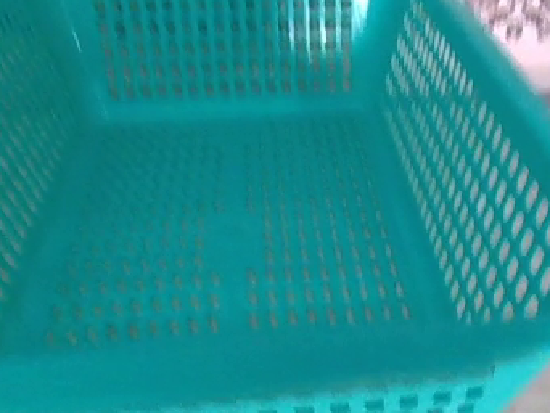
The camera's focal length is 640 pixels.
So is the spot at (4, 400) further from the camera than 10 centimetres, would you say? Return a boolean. True
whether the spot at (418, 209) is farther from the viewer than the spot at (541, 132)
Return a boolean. True
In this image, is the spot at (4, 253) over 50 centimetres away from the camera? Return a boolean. False
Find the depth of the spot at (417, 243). 32.3 centimetres.
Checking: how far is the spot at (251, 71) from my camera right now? 45.3 centimetres.
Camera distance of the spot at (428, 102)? 34.7 centimetres.
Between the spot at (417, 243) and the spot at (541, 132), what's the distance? 11.1 centimetres.
